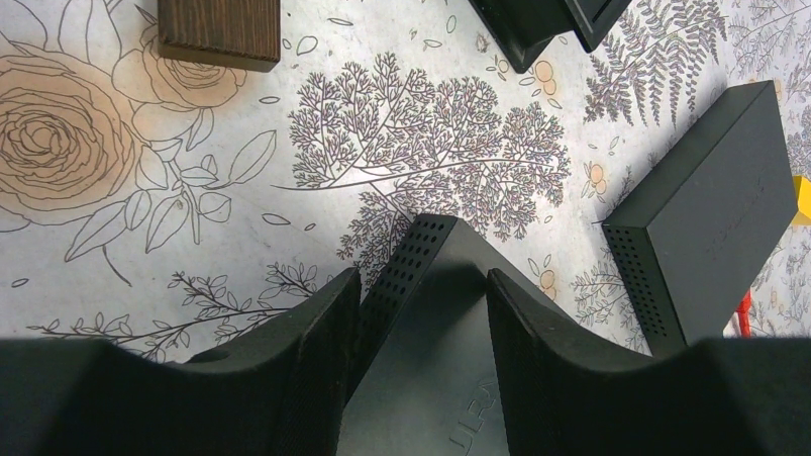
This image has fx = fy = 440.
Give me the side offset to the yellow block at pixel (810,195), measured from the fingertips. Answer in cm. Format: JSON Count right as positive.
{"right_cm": 27.9}
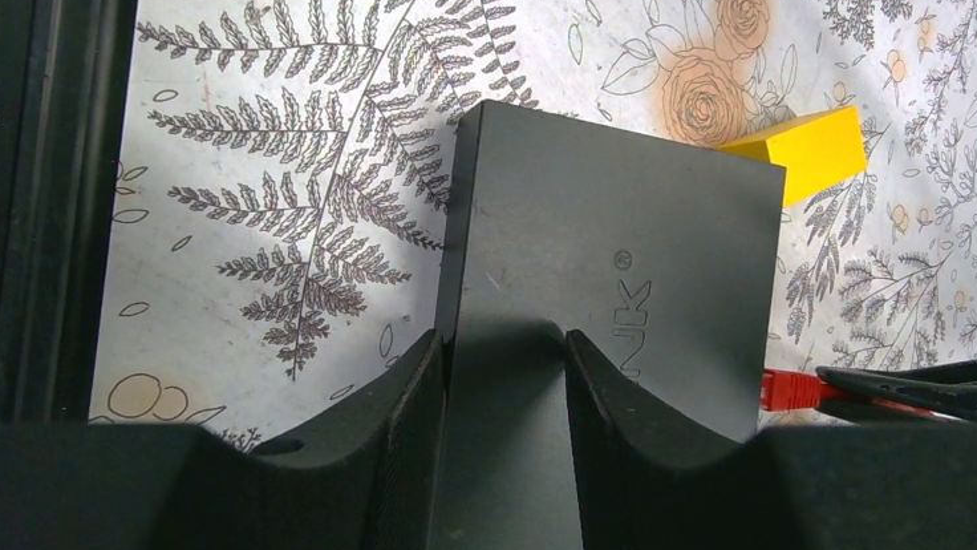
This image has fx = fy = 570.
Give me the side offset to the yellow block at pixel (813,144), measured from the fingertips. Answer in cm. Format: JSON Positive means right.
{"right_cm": 10.6}
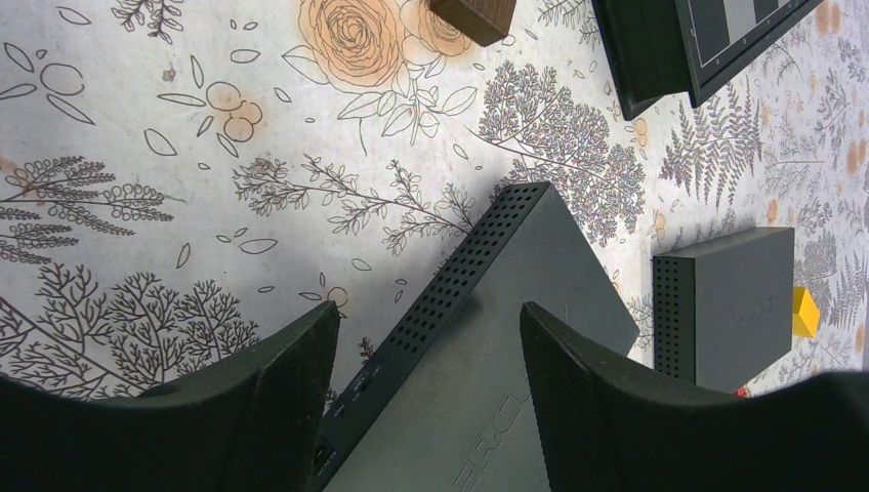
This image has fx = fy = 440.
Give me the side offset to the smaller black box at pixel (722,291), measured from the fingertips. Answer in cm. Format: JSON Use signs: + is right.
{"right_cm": 17.9}
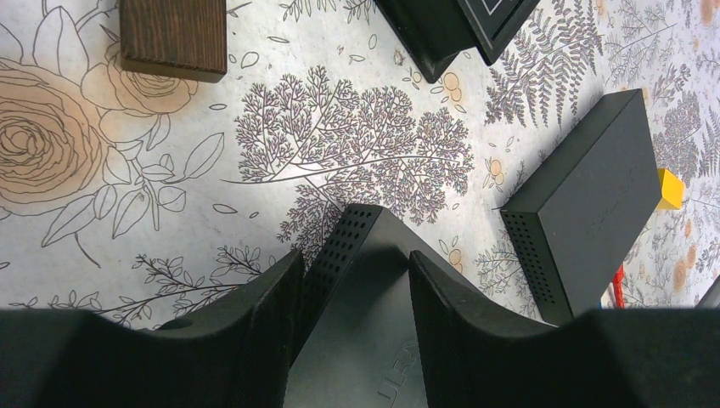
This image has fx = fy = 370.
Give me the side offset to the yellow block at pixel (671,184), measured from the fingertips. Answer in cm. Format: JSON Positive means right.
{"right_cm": 27.3}
